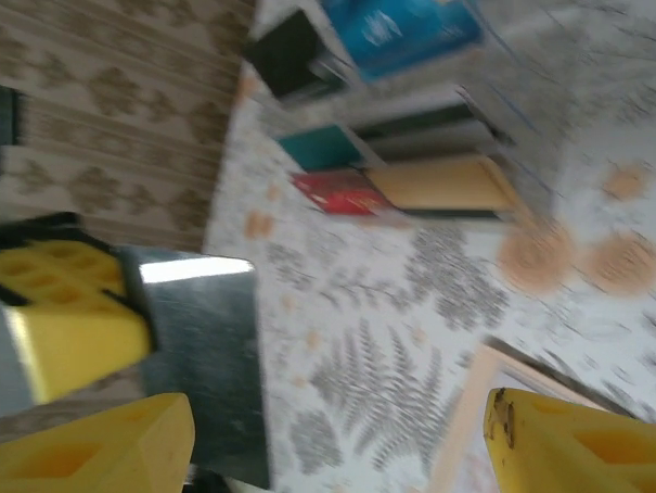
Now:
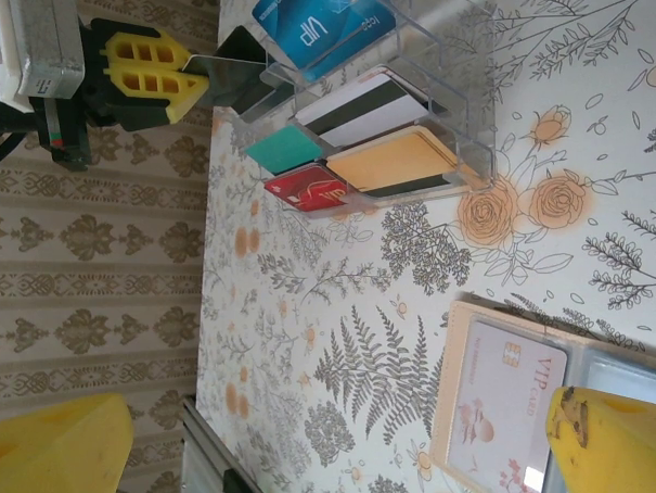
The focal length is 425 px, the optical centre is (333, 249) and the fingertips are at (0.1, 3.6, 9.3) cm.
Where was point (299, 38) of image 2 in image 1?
[367, 35]
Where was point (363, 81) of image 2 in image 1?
[434, 98]
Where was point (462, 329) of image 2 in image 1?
[484, 376]
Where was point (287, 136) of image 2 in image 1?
[328, 134]
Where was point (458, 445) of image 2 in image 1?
out of view
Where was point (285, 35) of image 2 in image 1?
[351, 28]
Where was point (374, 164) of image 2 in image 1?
[421, 184]
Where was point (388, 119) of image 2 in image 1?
[448, 141]
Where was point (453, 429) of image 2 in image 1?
[458, 478]
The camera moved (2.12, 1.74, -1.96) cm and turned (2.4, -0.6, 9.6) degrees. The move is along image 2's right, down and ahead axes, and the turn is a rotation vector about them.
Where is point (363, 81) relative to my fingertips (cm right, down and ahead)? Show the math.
Match in image 1: (434, 98)
Lens distortion: small
Without the rotation = (434, 98) rotated by (-2.4, 0.6, -9.6) degrees = (412, 103)
Shift in x = 412 − 363 = 49 px
Pixels from centre = 412 − 333 = 79 px
Depth = (focal length × move right − pixels from centre × move ahead) / shift = (425 × 2.12 − 79 × (-1.96)) / 49 = (901 − (-154.84)) / 49 = 1055.84 / 49 = 21.5 cm
Right of the camera = (x − centre x) × depth / focal length = (363 − 333) × 21.5 / 425 = 1.5 cm
Down from the camera = (y − centre y) × depth / focal length = (81 − 249) × 21.5 / 425 = -8.5 cm
Offset = (right, down, depth) − fingertips = (1.5, -8.5, 21.5) − (0.1, 3.6, 9.3) = (1.4, -12.1, 12.2) cm
Between the fingers? no
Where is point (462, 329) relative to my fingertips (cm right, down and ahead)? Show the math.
Match in image 1: (484, 376)
Lens distortion: small
Without the rotation = (484, 376) rotated by (-2.4, 0.6, -9.6) degrees = (512, 368)
Shift in x = 512 − 462 = 50 px
Pixels from centre = 512 − 333 = 179 px
Depth = (focal length × move right − pixels from centre × move ahead) / shift = (425 × 2.12 − 179 × (-1.96)) / 50 = (901 − (-350.84)) / 50 = 1251.84 / 50 = 25.0 cm
Right of the camera = (x − centre x) × depth / focal length = (462 − 333) × 25.0 / 425 = 7.6 cm
Down from the camera = (y − centre y) × depth / focal length = (329 − 249) × 25.0 / 425 = 4.7 cm
Offset = (right, down, depth) − fingertips = (7.6, 4.7, 25.0) − (0.1, 3.6, 9.3) = (7.5, 1.1, 15.7) cm
Between the fingers? no
